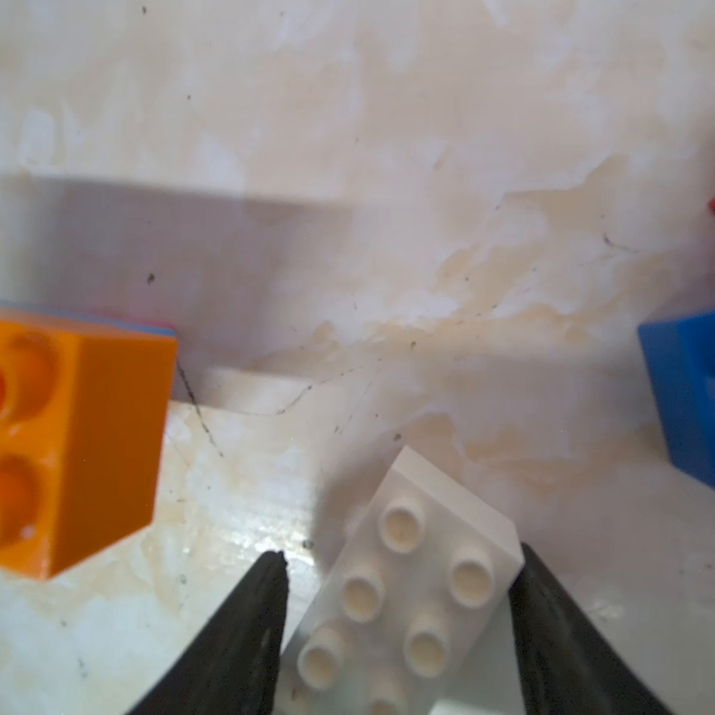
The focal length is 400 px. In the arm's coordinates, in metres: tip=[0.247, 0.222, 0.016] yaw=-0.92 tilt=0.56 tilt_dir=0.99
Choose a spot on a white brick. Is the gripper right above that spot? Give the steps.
White brick: at (414, 594)
Spot straight below the gripper: (400, 575)
Gap right in the image ≈ 0.006 m
Gap up in the image ≈ 0.003 m
Image right, in the arm's axes = (cos(yaw), sin(yaw)) = (cos(-0.92), sin(-0.92)) = (0.606, -0.796)
Image up, in the arm's axes = (-sin(yaw), cos(yaw)) = (0.796, 0.606)
Move = gap right · image right + gap up · image up = 0.006 · (0.606, -0.796) + 0.003 · (0.796, 0.606) = (0.006, -0.003) m
New position = tip + move = (0.247, 0.222) + (0.006, -0.003) = (0.253, 0.219) m
Length of the move = √(0.006² + (-0.003)²) = 0.007 m
Lined up (within 0.02 m)? 0.007 < 0.02, so yes
